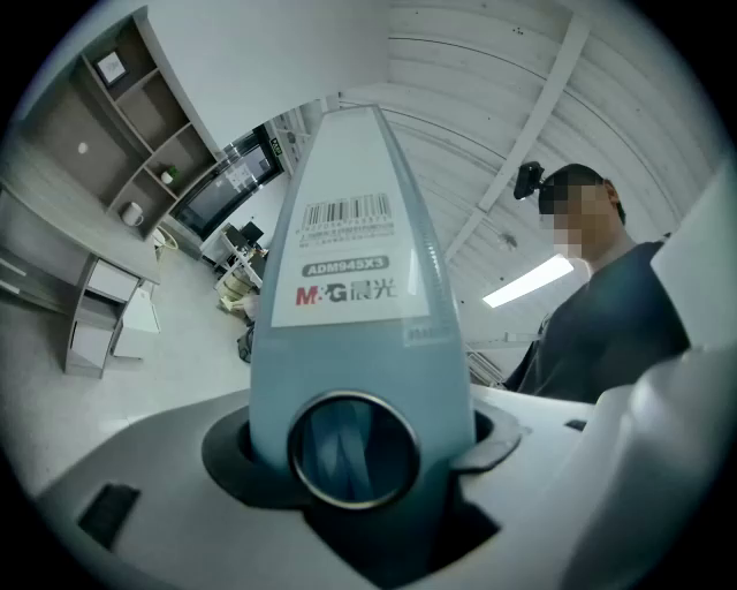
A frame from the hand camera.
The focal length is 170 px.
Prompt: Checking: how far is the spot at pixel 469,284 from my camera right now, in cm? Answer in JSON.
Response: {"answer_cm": 266.7}

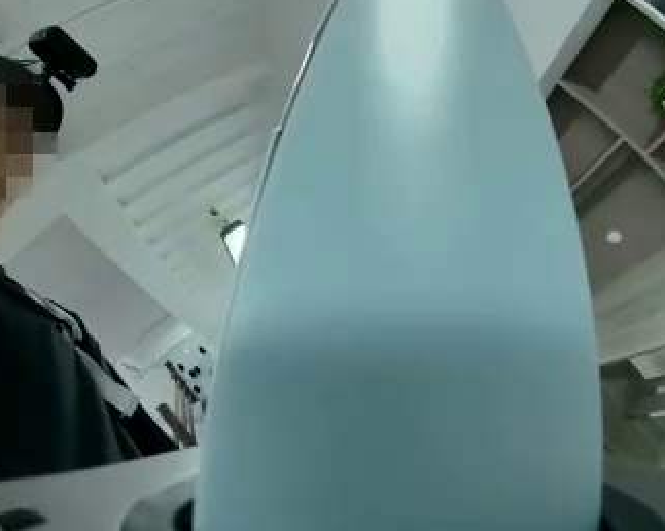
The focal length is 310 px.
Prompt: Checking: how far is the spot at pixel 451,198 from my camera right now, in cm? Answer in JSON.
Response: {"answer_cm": 6.9}

